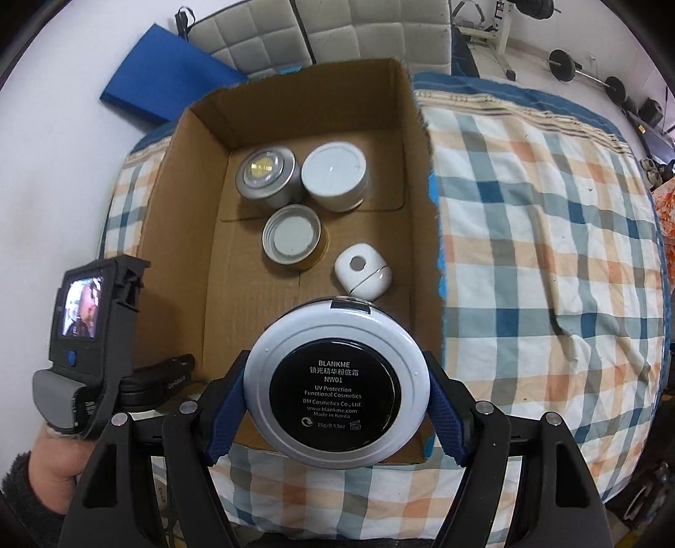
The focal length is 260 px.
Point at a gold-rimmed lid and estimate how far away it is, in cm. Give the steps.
Pixel: (291, 234)
Opposite edges: (272, 260), (317, 215)
Apparent span = √((317 - 272)² + (260 - 215)²) = 64 px
Real span ≈ 6.2 cm
Distance = focal length × real span / apparent span = 260 × 6.2 / 64 = 25.2 cm
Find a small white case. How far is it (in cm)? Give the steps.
Pixel: (363, 272)
Opposite edges: (346, 248), (379, 297)
Apparent span = √((379 - 346)² + (297 - 248)²) = 59 px
Real span ≈ 5.3 cm
Distance = focal length × real span / apparent span = 260 × 5.3 / 59 = 23.4 cm
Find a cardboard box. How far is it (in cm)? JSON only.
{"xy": [295, 126], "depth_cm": 28.4}
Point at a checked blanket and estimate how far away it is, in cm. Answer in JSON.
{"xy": [548, 210], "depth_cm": 22.2}
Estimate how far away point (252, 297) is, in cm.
27.4
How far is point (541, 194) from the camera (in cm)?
22.6
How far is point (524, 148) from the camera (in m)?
0.236
